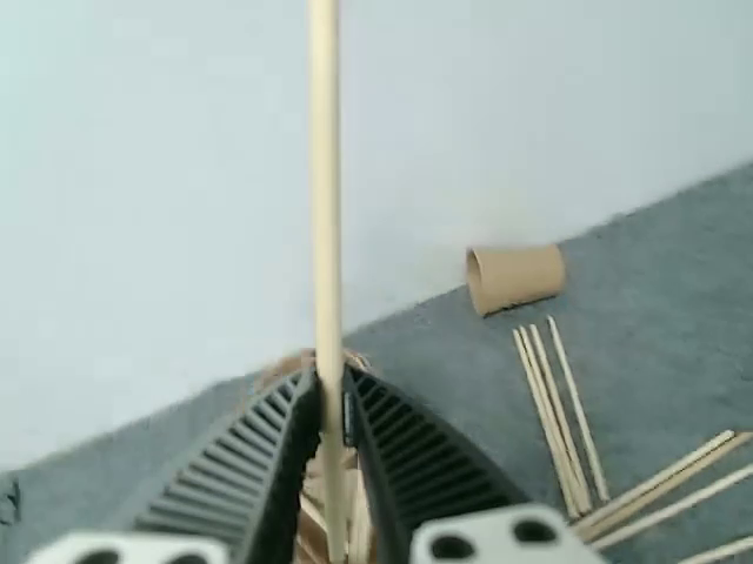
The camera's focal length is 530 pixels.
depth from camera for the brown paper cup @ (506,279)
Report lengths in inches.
19.4 in
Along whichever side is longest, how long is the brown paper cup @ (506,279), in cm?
8.7 cm
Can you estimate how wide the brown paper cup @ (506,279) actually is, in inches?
2.0 in
